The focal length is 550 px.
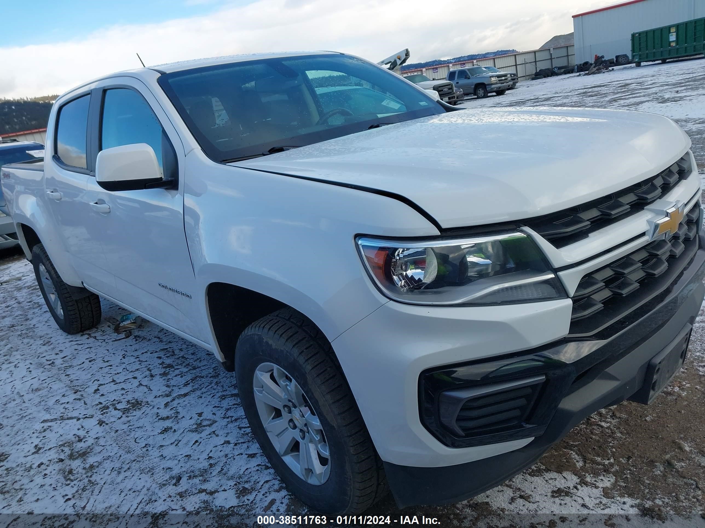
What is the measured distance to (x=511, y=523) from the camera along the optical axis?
1.90 meters

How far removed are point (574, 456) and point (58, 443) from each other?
250 cm

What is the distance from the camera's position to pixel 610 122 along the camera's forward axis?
212 cm

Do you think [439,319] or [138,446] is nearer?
[439,319]

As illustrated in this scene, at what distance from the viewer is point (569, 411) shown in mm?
1507

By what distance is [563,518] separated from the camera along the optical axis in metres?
1.88

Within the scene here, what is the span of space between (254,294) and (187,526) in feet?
3.09

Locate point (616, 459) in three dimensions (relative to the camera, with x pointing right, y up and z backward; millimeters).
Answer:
(1024, -759, -2119)

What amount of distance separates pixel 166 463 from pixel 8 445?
1.04 metres

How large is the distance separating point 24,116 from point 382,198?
29.4m

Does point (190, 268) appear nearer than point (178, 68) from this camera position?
Yes

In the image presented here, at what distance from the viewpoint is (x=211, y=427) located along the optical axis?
2.74 m

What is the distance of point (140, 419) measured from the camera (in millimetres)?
2928

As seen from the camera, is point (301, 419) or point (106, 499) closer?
point (301, 419)

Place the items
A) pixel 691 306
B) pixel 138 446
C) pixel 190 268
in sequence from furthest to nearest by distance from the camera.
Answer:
pixel 138 446 > pixel 190 268 > pixel 691 306

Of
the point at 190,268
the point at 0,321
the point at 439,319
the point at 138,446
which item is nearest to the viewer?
the point at 439,319

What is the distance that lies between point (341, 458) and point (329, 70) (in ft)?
7.20

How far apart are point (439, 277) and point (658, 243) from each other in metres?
0.84

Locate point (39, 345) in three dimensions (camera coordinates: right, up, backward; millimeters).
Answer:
(-2439, -632, -4250)

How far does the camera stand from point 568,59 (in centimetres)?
4131

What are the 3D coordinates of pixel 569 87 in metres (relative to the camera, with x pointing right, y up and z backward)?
(8.43, 6.87, -21.16)

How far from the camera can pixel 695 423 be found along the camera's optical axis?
7.34 ft

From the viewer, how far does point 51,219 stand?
373 cm
